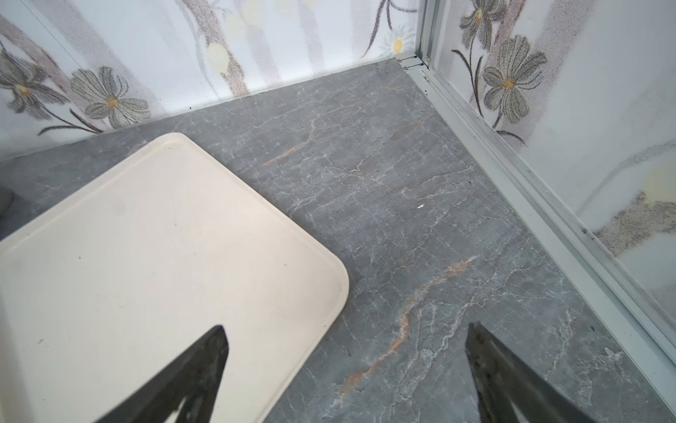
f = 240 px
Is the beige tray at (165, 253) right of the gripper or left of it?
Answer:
Left, as far as I can tell.
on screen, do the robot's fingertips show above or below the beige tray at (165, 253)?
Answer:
The robot's fingertips appear below the beige tray at (165, 253) in the shot.
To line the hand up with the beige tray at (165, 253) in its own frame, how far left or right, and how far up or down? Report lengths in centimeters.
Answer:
It's 21.4 centimeters to the left and 8.7 centimeters down.
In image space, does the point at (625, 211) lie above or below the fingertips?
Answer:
The point at (625, 211) appears above the fingertips in the image.
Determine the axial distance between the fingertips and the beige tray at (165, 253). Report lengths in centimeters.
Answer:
Estimated 16.6 centimeters.
